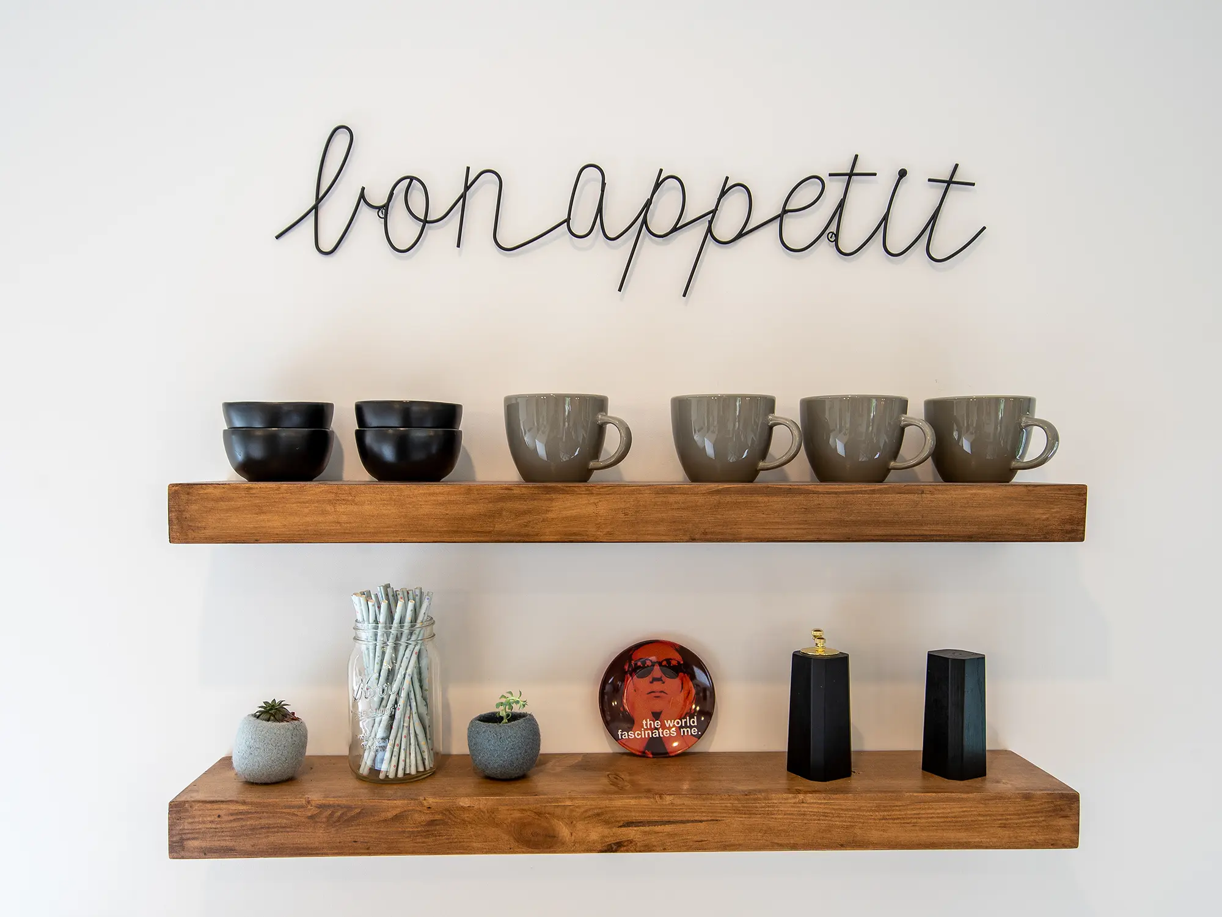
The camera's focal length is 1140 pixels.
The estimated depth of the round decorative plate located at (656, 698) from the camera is 1.225 m.
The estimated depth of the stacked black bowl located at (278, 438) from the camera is 1.108 m.
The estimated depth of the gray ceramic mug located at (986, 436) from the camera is 1.140 m.
